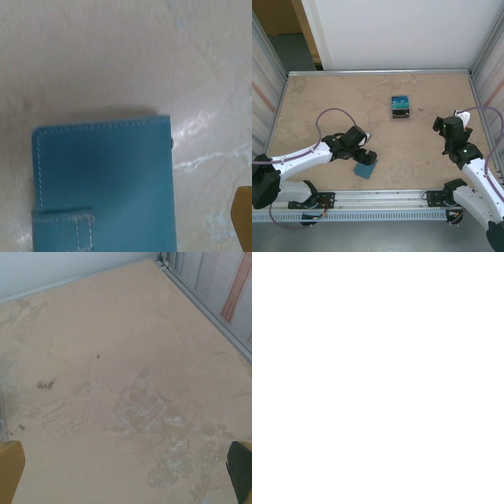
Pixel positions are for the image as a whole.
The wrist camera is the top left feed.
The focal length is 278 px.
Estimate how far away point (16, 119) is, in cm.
14.9
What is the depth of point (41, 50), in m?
0.150
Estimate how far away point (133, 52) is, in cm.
16.0
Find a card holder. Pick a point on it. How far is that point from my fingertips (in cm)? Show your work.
Where the fingertips would meet: pixel (91, 201), depth ≈ 9.4 cm
Card holder: pixel (106, 180), depth ≈ 13.7 cm
Forward = object depth − fingertip depth = 13.7 − 9.4 = 4.3 cm
Right of the fingertips ≈ 0.8 cm
Down from the fingertips ≈ 0.5 cm
Straight-line distance = √(forward² + right² + down²) = √(4.3² + 0.8² + 0.5²) = 4.4 cm
